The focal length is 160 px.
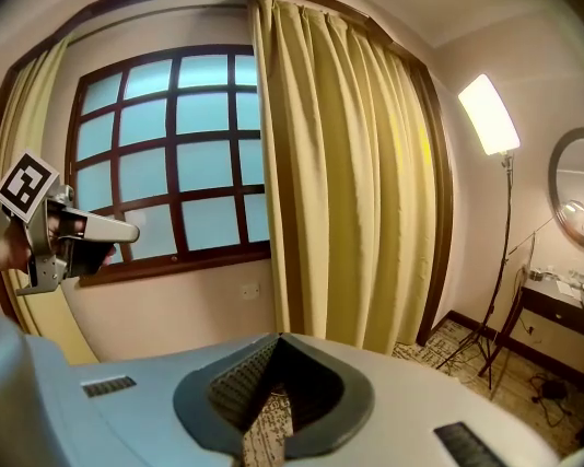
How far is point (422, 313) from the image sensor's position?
98.1 centimetres

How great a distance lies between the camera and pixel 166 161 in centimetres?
56.3

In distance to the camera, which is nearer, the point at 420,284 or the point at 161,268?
the point at 161,268

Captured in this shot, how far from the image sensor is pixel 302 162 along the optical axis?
0.577 m

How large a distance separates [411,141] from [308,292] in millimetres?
1035

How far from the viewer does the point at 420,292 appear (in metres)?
0.960

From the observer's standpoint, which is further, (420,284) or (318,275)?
(420,284)

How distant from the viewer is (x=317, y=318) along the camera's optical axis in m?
0.665

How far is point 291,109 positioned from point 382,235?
744mm

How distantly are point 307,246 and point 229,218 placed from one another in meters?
0.363

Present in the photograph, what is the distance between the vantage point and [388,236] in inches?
32.77

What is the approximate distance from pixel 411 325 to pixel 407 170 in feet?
3.639

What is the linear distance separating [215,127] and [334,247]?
761 millimetres

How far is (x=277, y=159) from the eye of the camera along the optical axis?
58.4 cm

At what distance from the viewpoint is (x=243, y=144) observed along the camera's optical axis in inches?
26.36

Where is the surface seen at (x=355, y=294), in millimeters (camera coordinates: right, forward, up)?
(319, 754, -298)

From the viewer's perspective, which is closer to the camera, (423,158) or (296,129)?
(296,129)

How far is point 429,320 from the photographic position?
0.989 meters

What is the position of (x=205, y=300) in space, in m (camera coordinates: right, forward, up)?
(-0.404, 0.669, -0.308)

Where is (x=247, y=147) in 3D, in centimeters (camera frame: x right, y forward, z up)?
(-19.3, 67.7, 38.8)

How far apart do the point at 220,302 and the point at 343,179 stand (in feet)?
2.595
